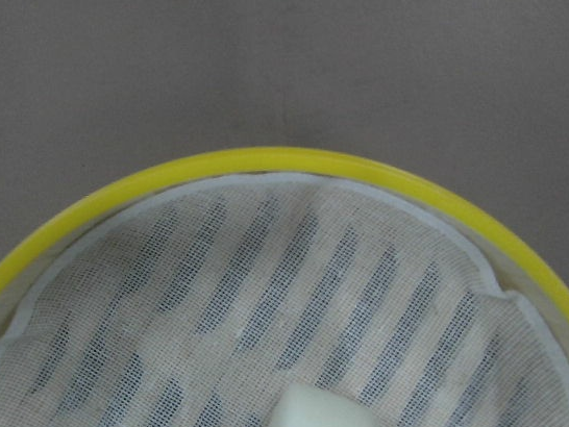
The spot at pixel (301, 15) sits 19.8 centimeters from the camera.
The spot at pixel (291, 186) lies at a distance from the spot at pixel (101, 183) of about 8.4 centimeters.
In the real scene, the spot at pixel (4, 115) and the spot at pixel (536, 125) are separated by 21.6 centimeters, point to point.
Between the spot at pixel (4, 115) and the spot at pixel (291, 186), the one that comes first in depth is the spot at pixel (291, 186).
Ranking the spot at pixel (473, 411) and the spot at pixel (101, 183) by depth, the farther comes out as the spot at pixel (101, 183).
